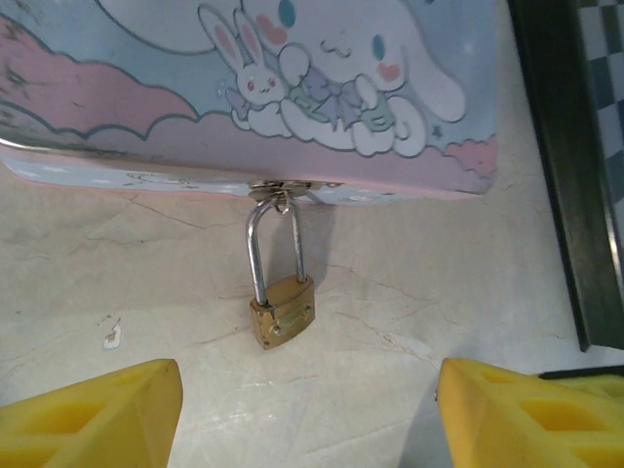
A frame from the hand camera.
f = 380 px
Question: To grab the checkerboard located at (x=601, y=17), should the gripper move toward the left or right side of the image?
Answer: right

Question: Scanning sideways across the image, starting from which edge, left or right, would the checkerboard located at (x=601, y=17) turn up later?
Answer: left

